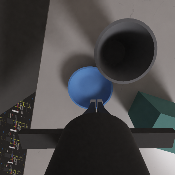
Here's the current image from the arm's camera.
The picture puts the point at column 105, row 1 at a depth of 178 mm.
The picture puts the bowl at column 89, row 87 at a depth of 222 mm.
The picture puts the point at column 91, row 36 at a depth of 197 mm.
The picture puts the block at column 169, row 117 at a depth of 139 mm.
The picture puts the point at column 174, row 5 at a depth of 170 mm.
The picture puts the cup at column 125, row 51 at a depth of 193 mm.
